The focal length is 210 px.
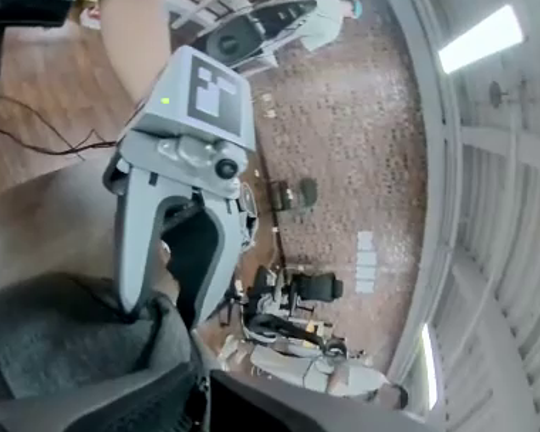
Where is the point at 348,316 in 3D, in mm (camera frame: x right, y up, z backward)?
(1618, -1849, -4009)

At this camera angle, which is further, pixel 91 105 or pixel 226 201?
pixel 91 105

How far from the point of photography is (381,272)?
11.672 feet

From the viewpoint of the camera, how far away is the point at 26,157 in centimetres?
63.6

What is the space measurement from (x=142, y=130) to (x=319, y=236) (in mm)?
3677

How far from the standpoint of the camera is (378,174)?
310.9cm

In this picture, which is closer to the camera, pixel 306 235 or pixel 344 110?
pixel 344 110

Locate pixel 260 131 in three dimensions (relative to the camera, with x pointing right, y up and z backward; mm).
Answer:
(-99, 1278, -3315)

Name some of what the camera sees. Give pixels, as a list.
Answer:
- bag (31, 334)

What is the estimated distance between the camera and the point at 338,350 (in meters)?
1.52

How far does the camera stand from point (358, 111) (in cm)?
289.4

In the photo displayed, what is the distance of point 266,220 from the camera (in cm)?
340.8

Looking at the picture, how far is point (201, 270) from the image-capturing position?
0.532ft

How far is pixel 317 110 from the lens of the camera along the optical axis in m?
3.02

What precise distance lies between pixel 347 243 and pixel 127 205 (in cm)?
374.7

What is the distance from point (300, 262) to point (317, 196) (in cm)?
121.1

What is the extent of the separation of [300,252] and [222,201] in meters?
3.79

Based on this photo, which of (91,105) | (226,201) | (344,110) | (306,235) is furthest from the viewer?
(306,235)
